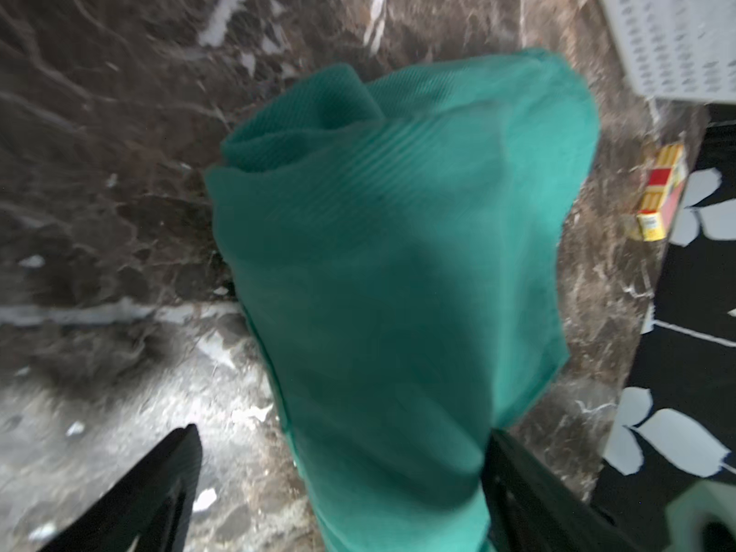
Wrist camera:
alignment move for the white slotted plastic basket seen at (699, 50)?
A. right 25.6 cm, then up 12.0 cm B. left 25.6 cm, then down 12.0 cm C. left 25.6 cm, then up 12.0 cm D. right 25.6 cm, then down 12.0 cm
A. right 25.6 cm, then up 12.0 cm

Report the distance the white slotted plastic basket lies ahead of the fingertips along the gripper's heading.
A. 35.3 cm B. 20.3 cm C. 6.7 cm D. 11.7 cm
B. 20.3 cm

